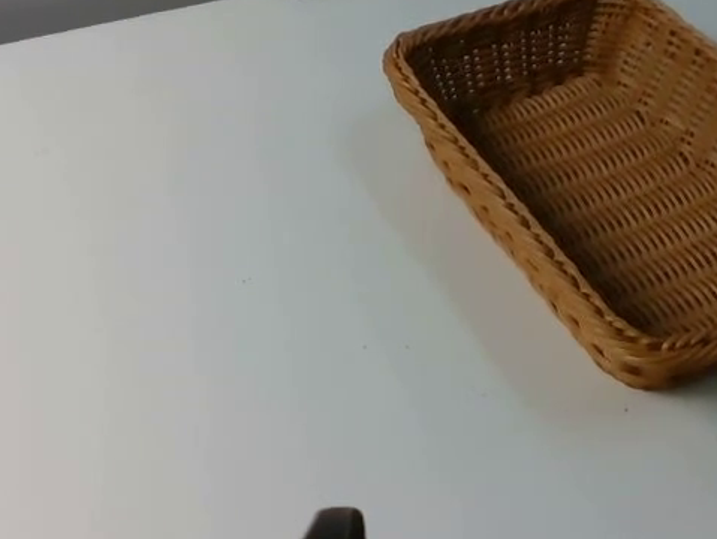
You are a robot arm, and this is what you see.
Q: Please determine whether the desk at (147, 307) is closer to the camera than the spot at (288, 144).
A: yes
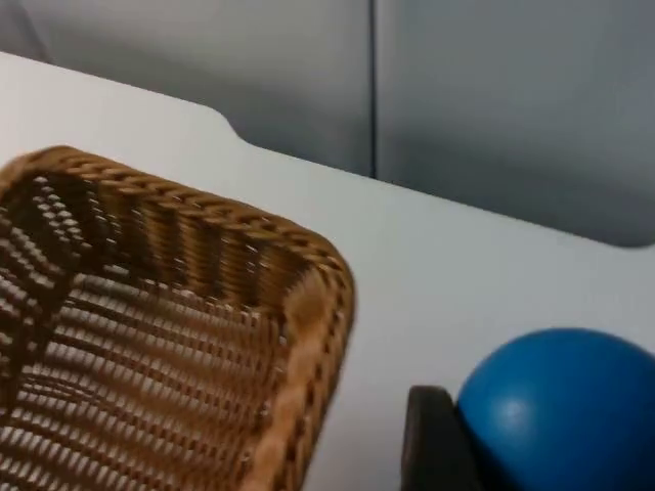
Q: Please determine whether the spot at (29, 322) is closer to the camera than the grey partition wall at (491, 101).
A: yes
